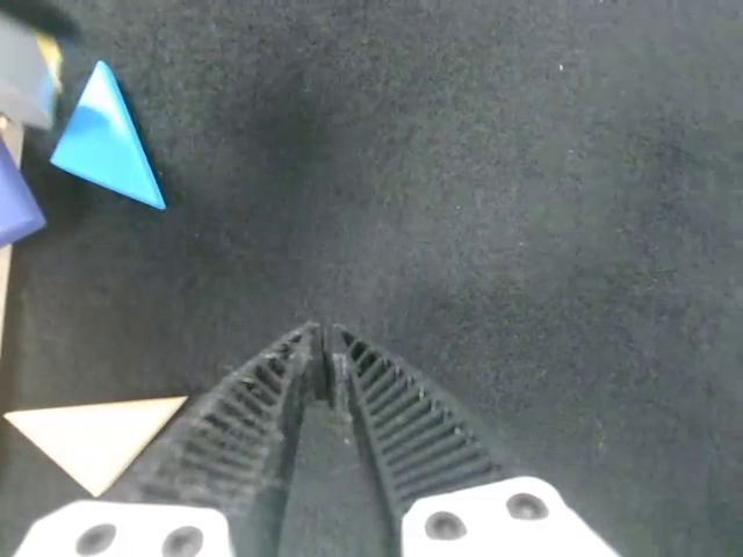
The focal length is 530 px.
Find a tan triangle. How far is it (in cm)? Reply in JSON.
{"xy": [92, 436], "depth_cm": 15.1}
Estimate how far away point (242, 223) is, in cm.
16.1
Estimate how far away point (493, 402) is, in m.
0.160
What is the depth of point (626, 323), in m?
0.165
